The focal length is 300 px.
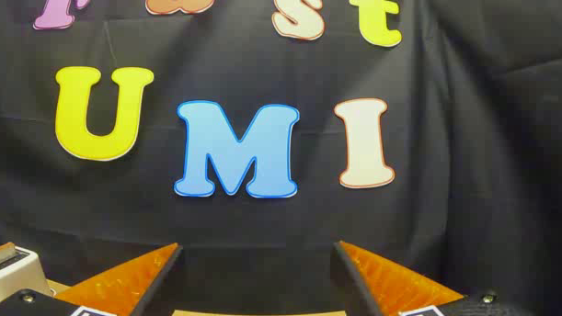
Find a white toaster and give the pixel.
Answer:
(4, 274)

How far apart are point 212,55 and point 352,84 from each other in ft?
1.373

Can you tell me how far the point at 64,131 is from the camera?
678mm

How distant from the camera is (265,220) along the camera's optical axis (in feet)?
2.551

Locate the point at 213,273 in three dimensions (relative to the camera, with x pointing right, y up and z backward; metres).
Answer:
(-0.174, -0.360, -0.743)

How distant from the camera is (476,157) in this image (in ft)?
2.387

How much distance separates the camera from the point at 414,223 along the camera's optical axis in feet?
2.722

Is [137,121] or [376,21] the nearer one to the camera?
[137,121]

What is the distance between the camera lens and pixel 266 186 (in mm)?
784

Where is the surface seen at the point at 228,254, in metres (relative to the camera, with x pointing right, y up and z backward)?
(-0.134, -0.297, -0.754)

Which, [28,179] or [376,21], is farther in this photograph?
[376,21]

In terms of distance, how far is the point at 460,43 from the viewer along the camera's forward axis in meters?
0.787

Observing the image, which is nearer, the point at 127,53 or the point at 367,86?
the point at 127,53

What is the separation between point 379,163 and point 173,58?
676mm

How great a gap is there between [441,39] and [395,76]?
0.266 meters

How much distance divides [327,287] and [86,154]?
794mm

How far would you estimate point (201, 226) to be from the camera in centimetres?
74.6

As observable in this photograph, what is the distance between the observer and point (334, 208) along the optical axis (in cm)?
81.2
